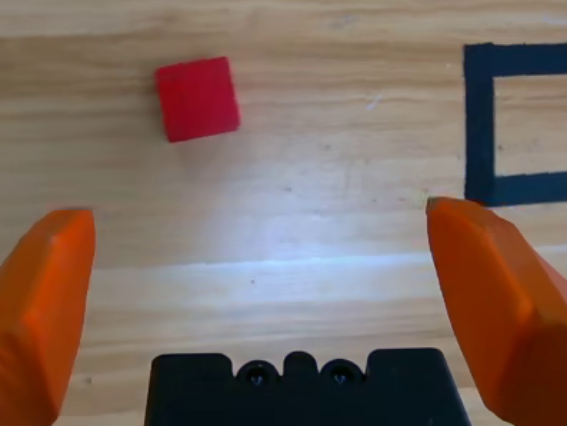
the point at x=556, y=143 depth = 38 cm
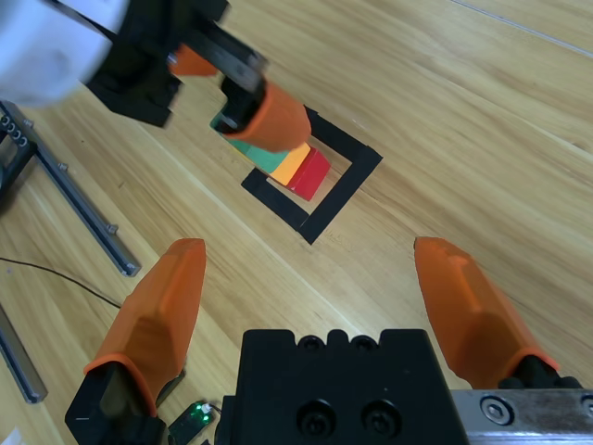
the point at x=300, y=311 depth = 33 cm
